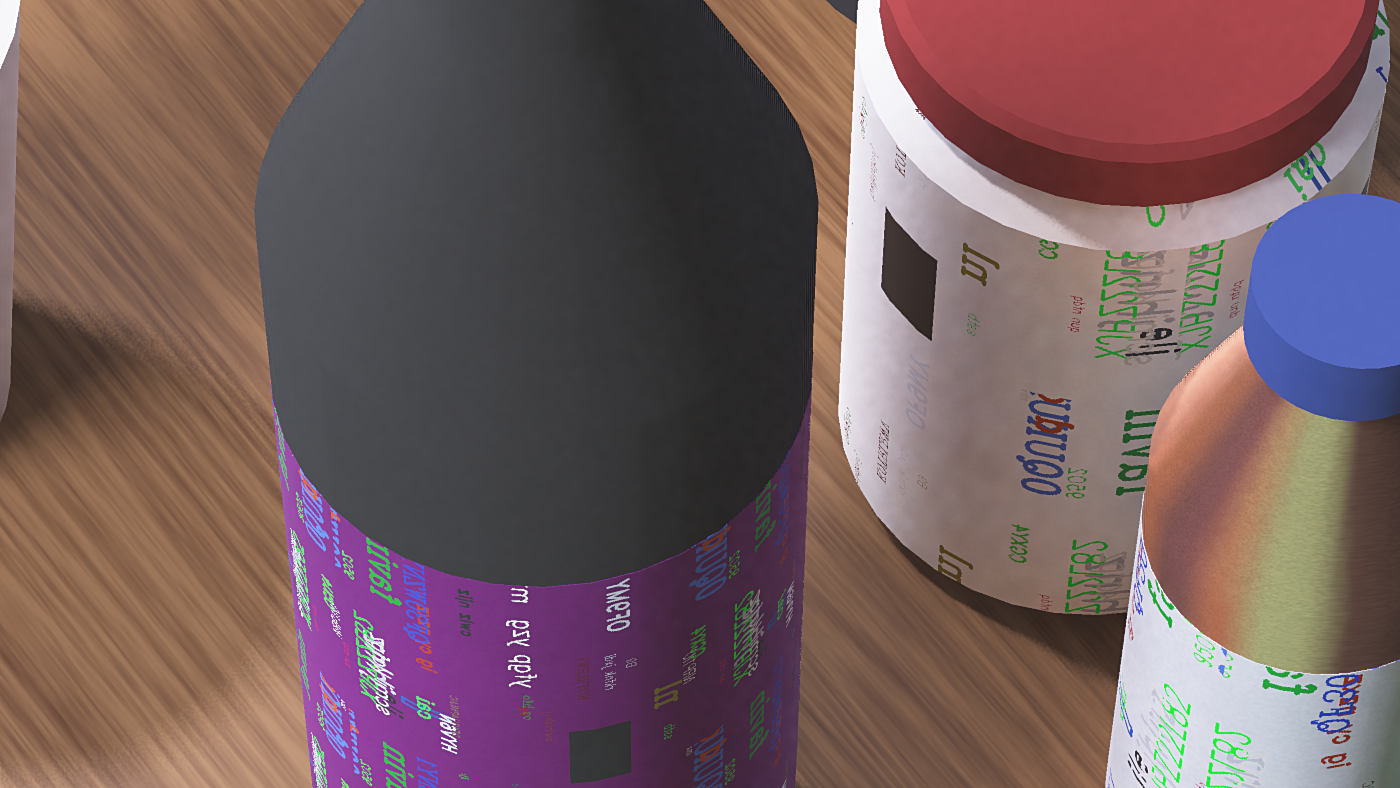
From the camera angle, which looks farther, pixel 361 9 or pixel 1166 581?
pixel 1166 581

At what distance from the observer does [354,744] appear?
2.668 feet

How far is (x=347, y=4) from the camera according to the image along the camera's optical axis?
1000 millimetres

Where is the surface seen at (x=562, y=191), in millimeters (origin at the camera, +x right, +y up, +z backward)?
(-17, 26, -704)

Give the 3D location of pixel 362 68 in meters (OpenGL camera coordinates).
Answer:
(-0.043, 0.042, -0.712)

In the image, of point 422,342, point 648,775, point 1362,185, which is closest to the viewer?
point 422,342

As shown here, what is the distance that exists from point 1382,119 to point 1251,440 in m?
0.21

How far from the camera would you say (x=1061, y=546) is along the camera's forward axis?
0.90 metres

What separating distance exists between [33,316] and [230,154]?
0.05m

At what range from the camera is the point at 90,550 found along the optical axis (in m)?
0.93

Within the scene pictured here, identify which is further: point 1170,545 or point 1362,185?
point 1362,185

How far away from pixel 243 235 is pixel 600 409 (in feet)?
0.85

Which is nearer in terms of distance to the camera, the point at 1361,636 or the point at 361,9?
the point at 361,9

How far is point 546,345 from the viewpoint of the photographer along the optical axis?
71.6 centimetres

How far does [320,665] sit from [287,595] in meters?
0.12

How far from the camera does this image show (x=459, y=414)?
2.372 ft

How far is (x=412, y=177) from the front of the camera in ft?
2.32

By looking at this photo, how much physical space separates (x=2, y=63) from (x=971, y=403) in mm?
162

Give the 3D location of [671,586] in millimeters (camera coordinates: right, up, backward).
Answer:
(-4, -27, -762)

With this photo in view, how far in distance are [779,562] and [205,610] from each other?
0.17m

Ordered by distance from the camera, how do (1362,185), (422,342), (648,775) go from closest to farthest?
(422,342), (648,775), (1362,185)

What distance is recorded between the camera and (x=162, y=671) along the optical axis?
92.1cm

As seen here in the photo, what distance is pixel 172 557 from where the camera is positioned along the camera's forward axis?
3.063ft
